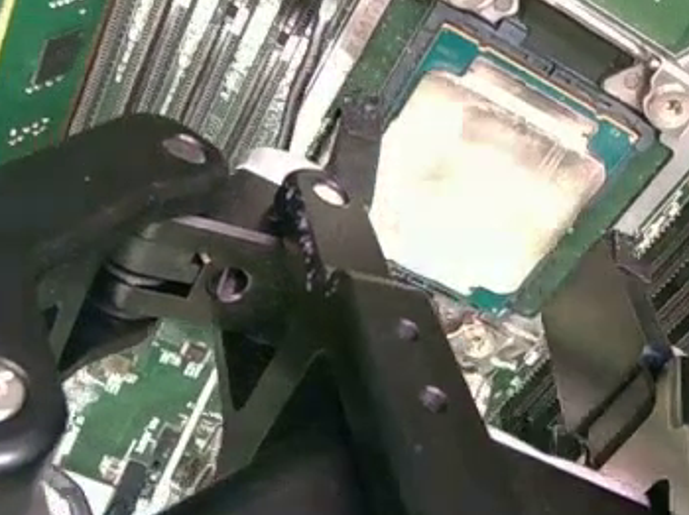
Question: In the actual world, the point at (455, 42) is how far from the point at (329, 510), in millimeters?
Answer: 99 millimeters

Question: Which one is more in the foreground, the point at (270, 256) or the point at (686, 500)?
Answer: the point at (686, 500)

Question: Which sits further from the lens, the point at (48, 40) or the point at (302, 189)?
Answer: the point at (48, 40)

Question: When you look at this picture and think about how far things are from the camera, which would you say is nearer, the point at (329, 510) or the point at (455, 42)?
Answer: the point at (329, 510)

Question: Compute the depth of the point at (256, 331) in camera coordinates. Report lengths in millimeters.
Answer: 109 millimeters

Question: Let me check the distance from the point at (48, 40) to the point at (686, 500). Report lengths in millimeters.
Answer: 118 millimeters

